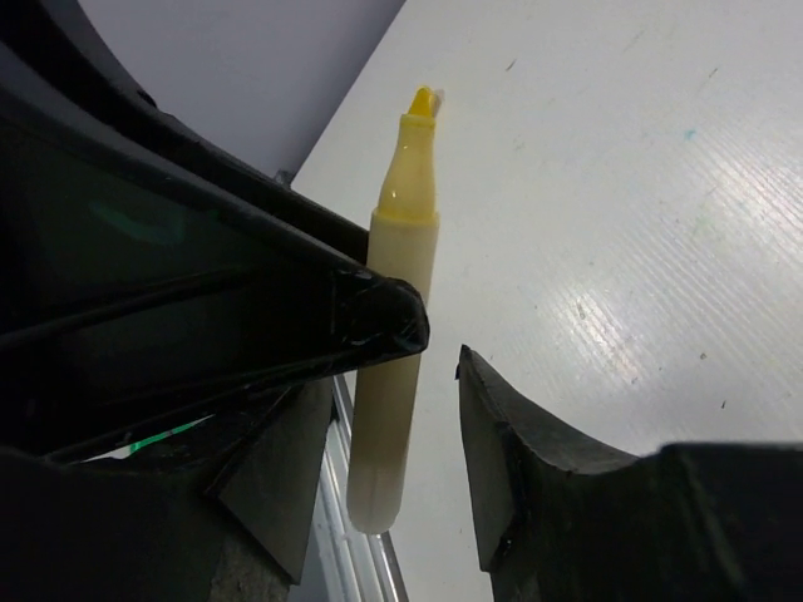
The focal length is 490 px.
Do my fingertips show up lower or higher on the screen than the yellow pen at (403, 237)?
Lower.
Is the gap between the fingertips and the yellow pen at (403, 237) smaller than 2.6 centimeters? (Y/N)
N.
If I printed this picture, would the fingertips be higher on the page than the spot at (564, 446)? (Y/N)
Y.
